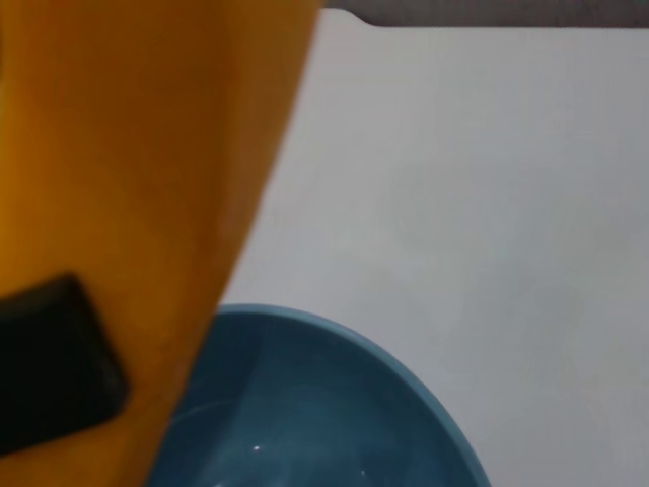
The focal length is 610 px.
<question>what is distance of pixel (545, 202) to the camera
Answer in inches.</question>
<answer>13.3</answer>
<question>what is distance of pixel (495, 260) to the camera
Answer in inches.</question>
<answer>12.8</answer>
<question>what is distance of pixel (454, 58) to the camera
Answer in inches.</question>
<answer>17.3</answer>
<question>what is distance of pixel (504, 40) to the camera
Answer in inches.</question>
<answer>17.1</answer>
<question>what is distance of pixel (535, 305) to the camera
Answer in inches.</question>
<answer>12.0</answer>
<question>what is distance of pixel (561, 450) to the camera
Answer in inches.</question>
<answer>10.4</answer>
